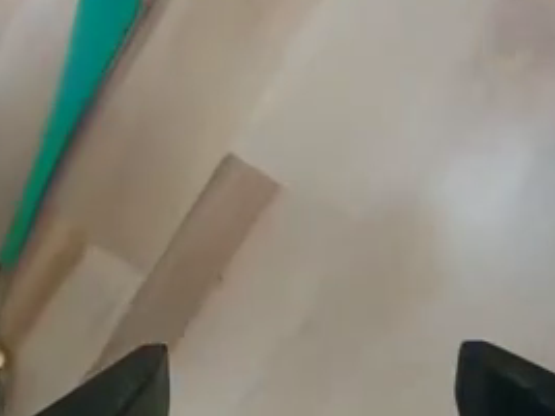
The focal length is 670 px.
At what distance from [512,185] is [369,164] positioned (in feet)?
0.16

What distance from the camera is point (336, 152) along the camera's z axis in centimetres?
23.6

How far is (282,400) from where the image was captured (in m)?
0.24

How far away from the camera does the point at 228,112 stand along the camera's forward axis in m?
0.24

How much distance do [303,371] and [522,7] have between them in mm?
146

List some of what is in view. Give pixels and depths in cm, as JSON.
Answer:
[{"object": "green-handled spoon", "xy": [27, 205], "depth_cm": 23.5}]

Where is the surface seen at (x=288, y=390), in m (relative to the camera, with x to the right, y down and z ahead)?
(0.004, 0.066, 0.239)

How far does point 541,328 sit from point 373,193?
0.08 metres

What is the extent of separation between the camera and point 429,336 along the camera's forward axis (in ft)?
0.78

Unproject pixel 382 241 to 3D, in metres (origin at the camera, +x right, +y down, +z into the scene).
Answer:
(0.037, 0.012, 0.237)

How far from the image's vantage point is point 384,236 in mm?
237

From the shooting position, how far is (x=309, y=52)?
0.23 metres

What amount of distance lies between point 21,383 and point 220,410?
2.93 inches

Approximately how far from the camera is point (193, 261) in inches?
9.37

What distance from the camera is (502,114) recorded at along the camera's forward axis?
0.23m
